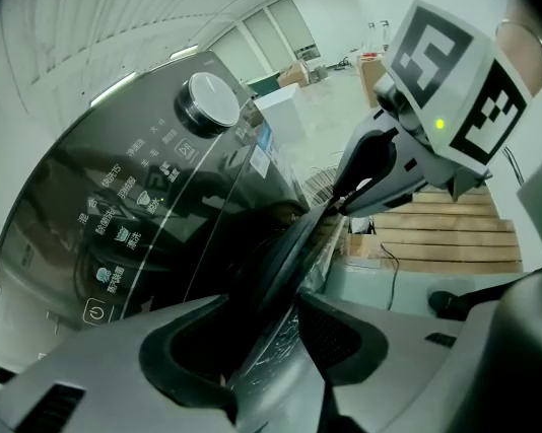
Measure how far the control panel located at (131, 218) and point (133, 170) are from each other. Use a full sentence.
Answer: Going straight from the control panel located at (131, 218) to point (133, 170) covers 3.0 centimeters.
Tell me how far into the scene point (311, 191) sits, measured from the camera. Use a full sentence.
Answer: Seen from the camera, point (311, 191) lies at a depth of 112.2 centimeters.
How far does the camera sit from point (144, 231)? Use a full sentence.
Answer: From where the picture was taken, point (144, 231) is about 8.0 centimeters away.
